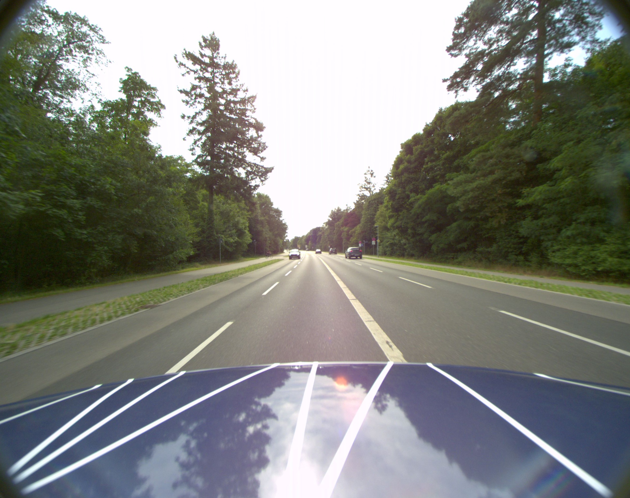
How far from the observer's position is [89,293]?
9566 mm

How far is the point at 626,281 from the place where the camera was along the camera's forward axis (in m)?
9.14

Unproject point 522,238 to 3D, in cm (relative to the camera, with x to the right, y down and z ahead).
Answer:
(1398, -87, 1501)

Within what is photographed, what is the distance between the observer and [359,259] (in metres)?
28.9

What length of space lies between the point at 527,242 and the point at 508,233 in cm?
116

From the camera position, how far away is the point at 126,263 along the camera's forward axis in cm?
1439

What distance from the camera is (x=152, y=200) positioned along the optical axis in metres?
12.5

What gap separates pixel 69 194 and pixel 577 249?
2338 centimetres

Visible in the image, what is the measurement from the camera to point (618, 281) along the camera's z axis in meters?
9.32

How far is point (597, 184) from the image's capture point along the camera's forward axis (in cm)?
962

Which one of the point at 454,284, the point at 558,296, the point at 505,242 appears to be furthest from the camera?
the point at 505,242

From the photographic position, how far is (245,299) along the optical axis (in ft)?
25.6

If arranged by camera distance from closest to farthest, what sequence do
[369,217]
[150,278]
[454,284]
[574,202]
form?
[454,284]
[574,202]
[150,278]
[369,217]

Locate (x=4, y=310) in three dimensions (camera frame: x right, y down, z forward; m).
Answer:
(-9.68, 1.84, 6.88)

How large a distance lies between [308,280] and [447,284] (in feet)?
21.2

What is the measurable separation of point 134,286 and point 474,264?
23.2 metres

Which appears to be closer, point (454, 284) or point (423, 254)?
point (454, 284)

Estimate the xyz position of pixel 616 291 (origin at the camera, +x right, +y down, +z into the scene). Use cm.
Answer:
(1063, 142, 785)

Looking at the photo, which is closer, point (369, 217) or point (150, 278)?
point (150, 278)

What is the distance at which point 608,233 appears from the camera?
10312 millimetres

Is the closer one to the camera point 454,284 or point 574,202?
point 454,284

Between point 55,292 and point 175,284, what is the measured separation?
4342 mm

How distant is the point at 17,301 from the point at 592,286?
863 inches
